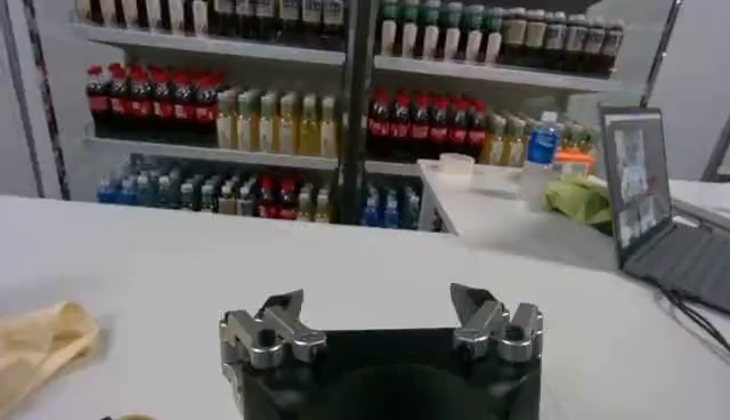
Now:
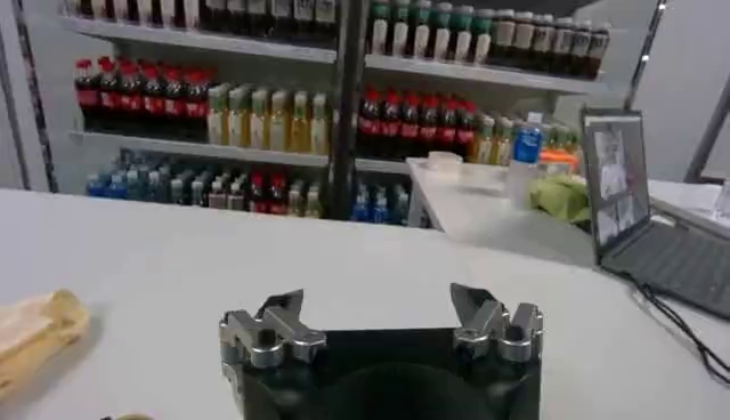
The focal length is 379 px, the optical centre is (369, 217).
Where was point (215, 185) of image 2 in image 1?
[224, 189]
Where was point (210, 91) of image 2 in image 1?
[219, 96]
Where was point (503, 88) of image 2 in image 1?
[514, 87]
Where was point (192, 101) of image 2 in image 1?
[201, 105]
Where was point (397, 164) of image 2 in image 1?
[407, 166]
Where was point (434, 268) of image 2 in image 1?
[449, 274]
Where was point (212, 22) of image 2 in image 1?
[221, 26]
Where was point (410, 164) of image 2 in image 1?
[420, 166]
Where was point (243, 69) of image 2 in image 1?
[252, 72]
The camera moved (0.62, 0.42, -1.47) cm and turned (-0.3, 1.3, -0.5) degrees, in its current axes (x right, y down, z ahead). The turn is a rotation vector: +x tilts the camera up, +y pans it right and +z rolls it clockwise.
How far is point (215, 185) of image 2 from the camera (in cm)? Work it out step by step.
Match in image 1: (224, 189)
Lens distortion: small
With the camera's turn undone = (224, 189) rotated by (0.3, -1.3, 0.5) degrees = (214, 185)
Disparity in x = 214 − 215 = -1 px, too small to triangulate
Estimated depth ≈ 140.1 cm
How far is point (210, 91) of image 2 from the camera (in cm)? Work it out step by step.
Match in image 1: (219, 96)
Lens distortion: small
With the camera's turn undone = (219, 96) rotated by (0.3, -1.3, 0.5) degrees = (210, 91)
Disparity in x = 210 − 210 = 0 px, too small to triangulate
Estimated depth ≈ 130.6 cm
